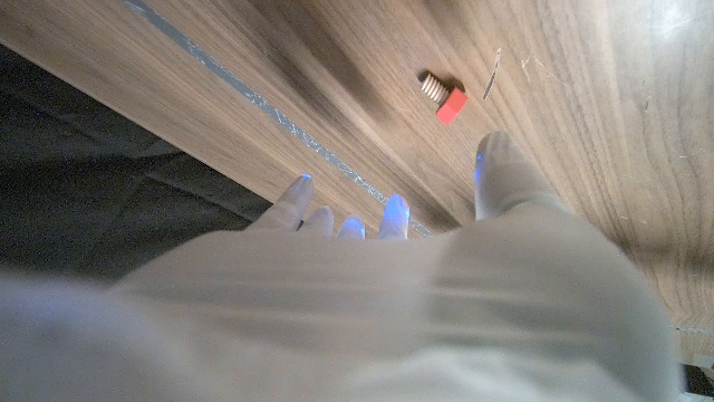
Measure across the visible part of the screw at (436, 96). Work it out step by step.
Real span ≈ 3.3 cm
Edge pixels: (421, 87), (460, 110)
Apparent span = sqrt((460 - 421)^2 + (110 - 87)^2) = 45 px
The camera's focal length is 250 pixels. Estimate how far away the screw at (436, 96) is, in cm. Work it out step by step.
Distance from the camera = focal length * real span / apparent span = 250 * 3.3 / 45 = 18.3 cm
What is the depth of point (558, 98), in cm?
17.5
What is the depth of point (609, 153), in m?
0.20
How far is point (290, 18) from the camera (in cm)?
18.0
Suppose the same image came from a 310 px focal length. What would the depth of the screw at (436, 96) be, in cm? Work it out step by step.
Distance from the camera = focal length * real span / apparent span = 310 * 3.3 / 45 = 22.7 cm
